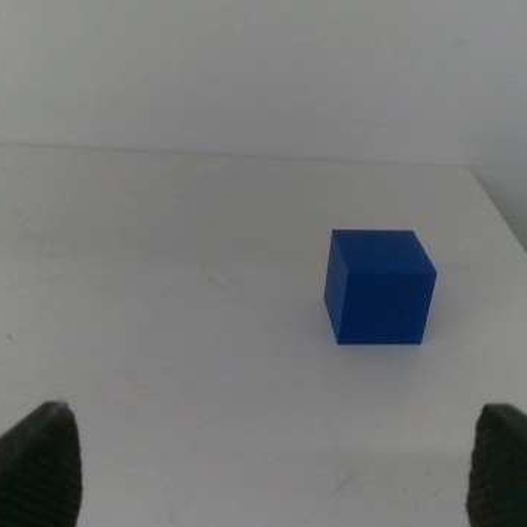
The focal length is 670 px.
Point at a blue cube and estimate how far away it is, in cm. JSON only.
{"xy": [381, 273], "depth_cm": 37.7}
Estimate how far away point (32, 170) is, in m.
0.572
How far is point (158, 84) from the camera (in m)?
0.625
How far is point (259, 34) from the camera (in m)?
0.599
